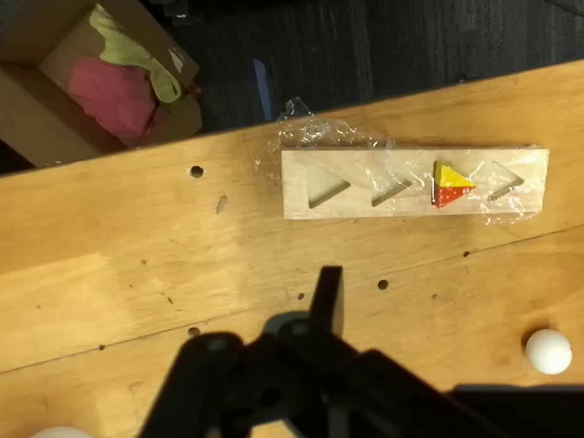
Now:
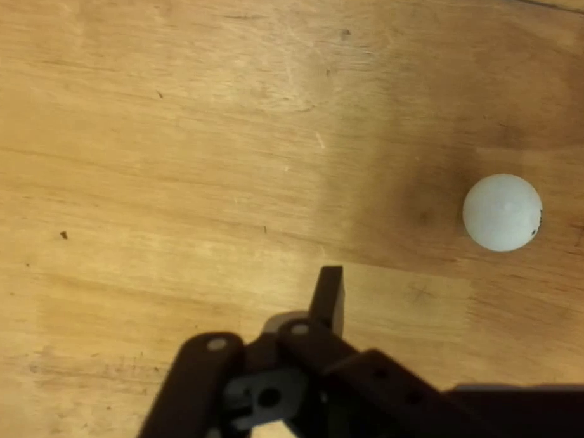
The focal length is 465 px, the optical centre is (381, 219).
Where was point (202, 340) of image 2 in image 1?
on the gripper
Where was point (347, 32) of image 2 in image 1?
[434, 295]
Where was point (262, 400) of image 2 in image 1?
on the gripper
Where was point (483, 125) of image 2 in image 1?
[520, 305]
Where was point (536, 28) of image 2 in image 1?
[533, 249]
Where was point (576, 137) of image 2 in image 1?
[571, 290]
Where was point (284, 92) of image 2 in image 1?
[410, 336]
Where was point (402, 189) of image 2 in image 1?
[488, 353]
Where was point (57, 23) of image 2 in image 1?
hidden
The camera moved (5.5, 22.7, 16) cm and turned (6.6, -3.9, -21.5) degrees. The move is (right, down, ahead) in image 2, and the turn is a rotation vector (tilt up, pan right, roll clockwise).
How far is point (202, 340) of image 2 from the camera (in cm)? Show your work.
Same point in image 1: it moves with the camera, so can't triangulate
Depth ≈ 10.7 cm
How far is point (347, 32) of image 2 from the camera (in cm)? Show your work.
Same point in image 1: (434, 295)
Lens distortion: small
Corrected for the turn = (434, 295) rotated by (-6.6, 3.9, 21.5) degrees = (425, 372)
Parallax in y = 372 − 32 = 340 px
Pixels from centre = 372 − 219 = 153 px
Depth = (focal length × move down − pixels from centre × move ahead) / parallax = (465 × 22.7 − 153 × 16) / 340 = (10555.5 − 2448) / 340 = 8107.5 / 340 = 23.8 cm
